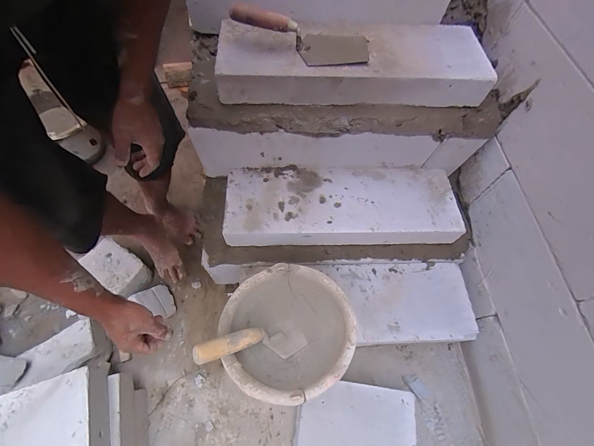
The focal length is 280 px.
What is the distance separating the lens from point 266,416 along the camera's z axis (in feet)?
2.539

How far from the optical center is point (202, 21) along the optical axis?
0.715 metres

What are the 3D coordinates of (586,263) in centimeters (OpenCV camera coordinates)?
(51.3, 7.2, 49.9)

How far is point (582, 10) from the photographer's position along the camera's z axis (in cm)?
52.4

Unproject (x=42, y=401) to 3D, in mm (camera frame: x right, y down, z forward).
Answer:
(-523, 367, 580)

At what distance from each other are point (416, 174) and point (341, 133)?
289 mm

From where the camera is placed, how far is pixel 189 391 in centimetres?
79.1

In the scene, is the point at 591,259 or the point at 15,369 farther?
the point at 15,369

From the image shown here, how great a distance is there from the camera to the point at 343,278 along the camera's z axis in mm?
779

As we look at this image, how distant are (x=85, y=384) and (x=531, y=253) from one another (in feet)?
3.279

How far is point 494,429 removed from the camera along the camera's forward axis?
0.723m

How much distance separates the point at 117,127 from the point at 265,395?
561 millimetres

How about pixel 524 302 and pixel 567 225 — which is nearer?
pixel 567 225

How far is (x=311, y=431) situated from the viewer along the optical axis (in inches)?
27.42

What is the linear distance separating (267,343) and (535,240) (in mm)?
612

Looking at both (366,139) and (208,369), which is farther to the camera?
(208,369)

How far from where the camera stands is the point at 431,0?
67.5 centimetres

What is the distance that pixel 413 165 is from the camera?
799 mm

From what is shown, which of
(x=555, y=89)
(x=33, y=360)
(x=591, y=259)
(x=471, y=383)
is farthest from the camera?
(x=471, y=383)

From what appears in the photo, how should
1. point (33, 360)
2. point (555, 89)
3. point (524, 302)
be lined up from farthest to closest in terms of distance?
point (33, 360) → point (524, 302) → point (555, 89)

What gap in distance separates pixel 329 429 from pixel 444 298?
44.5 cm

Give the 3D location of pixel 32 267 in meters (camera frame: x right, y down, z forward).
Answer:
(-0.347, 0.058, 0.370)

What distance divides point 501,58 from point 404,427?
962 mm
